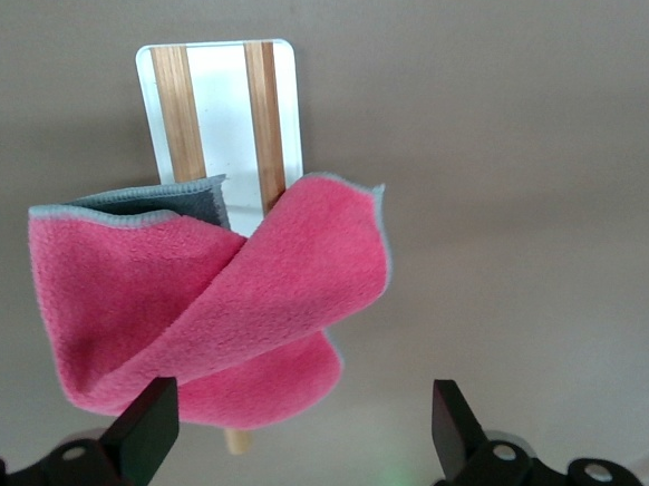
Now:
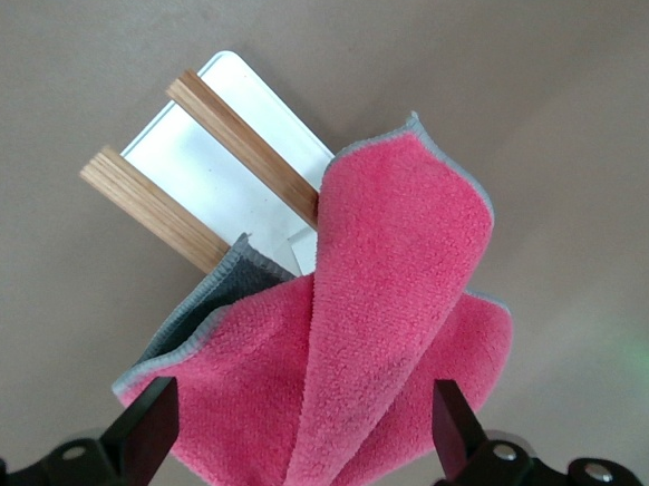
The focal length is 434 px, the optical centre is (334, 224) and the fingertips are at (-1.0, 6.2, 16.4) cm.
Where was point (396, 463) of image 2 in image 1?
[197, 417]
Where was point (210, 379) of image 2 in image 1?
[118, 256]
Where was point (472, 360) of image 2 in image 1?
[298, 382]
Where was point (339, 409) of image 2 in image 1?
[201, 341]
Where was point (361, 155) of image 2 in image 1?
[333, 186]
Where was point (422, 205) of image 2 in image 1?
[348, 247]
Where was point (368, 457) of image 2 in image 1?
[182, 398]
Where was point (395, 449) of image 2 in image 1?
[204, 406]
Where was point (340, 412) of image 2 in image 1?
[200, 344]
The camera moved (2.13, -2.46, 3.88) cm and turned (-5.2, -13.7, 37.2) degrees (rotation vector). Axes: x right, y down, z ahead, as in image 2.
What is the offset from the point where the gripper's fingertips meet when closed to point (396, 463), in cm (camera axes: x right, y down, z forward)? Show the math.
Match in image 1: (197, 417)
Lens distortion: small
Corrected for the turn = (197, 417) rotated by (5.2, 13.7, -37.2) degrees = (425, 381)
Disparity in y = 381 - 463 = -82 px
Pixels from centre = 381 - 224 = 157 px
Depth = (focal length * move down - pixels from centre * move ahead) / disparity = (434 * (-2.46) - 157 * 3.88) / (-82) = (-1067.64 - 609.16) / (-82) = -1676.8 / (-82) = 20.4 cm
Right of the camera = (x - centre x) * depth / focal length = (396 - 334) * 20.4 / 434 = 2.9 cm
Down from the camera = (y - centre y) * depth / focal length = (463 - 224) * 20.4 / 434 = 11.2 cm
Offset = (right, down, depth) - fingertips = (2.9, 11.2, 20.4) - (-1.0, 6.2, 16.4) = (3.9, 5.0, 4.0) cm
Would closing now pinch that exact spot? no
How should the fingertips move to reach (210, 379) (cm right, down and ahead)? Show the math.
Match in image 1: (118, 256)
Lens distortion: small
Corrected for the turn = (118, 256) rotated by (5.2, 13.7, -37.2) degrees = (276, 301)
Disparity in y = 301 - 379 = -78 px
Pixels from centre = 301 - 224 = 77 px
Depth = (focal length * move down - pixels from centre * move ahead) / disparity = (434 * (-2.46) - 77 * 3.88) / (-78) = (-1067.64 - 298.76) / (-78) = -1366.4 / (-78) = 17.5 cm
Right of the camera = (x - centre x) * depth / focal length = (210 - 334) * 17.5 / 434 = -5.0 cm
Down from the camera = (y - centre y) * depth / focal length = (379 - 224) * 17.5 / 434 = 6.2 cm
Offset = (right, down, depth) - fingertips = (-5.0, 6.2, 17.5) - (-1.0, 6.2, 16.4) = (-4.0, 0.0, 1.1) cm
Would closing now pinch that exact spot? maybe
